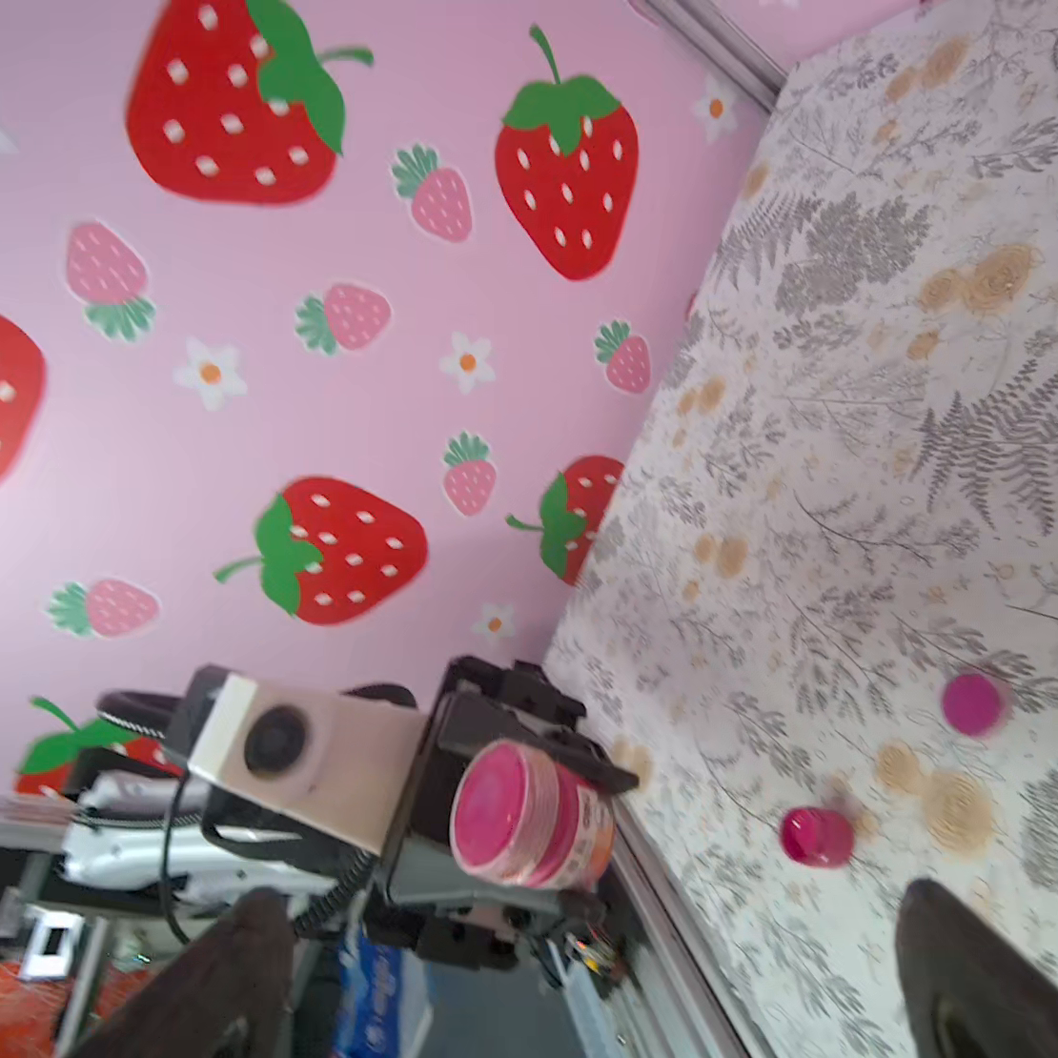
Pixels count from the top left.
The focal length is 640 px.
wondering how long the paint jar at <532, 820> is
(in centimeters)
Best guess, 4.5 cm.
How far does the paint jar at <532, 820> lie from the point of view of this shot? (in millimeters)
Close to 160 mm.
